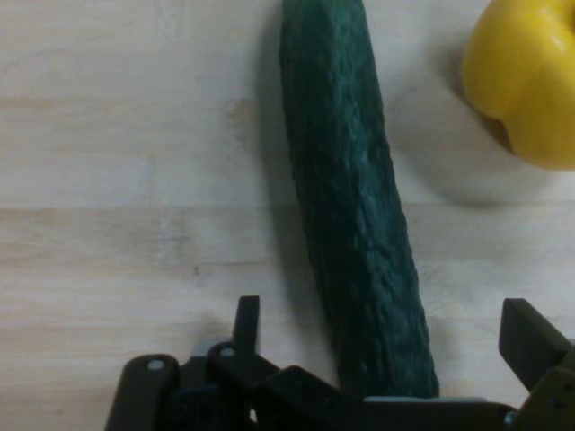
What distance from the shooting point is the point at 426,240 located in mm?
233

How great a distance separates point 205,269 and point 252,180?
4.3 cm

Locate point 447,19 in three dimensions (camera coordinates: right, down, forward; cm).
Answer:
(7.3, -8.9, 25.0)

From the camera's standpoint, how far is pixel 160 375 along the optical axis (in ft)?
0.381

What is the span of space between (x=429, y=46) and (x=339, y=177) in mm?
92

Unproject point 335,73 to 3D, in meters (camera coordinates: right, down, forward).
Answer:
(0.018, -0.052, 0.201)

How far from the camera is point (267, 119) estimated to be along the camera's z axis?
238mm

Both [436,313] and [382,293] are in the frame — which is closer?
[382,293]

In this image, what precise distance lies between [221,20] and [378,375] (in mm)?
165

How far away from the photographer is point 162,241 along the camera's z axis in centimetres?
22.6

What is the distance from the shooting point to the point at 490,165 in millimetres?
240

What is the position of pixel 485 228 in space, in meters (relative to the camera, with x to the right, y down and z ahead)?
(0.085, 0.006, 0.235)

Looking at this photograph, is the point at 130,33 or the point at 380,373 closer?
the point at 380,373

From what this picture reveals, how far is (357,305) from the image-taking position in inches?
7.60

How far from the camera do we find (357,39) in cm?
20.7

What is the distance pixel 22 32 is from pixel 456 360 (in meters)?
0.231

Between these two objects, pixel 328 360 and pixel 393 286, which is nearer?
pixel 393 286

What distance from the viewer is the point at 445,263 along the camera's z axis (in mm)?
232

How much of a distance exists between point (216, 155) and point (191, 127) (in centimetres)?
1.7

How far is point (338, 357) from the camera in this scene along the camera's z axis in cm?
20.3

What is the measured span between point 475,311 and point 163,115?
157 millimetres
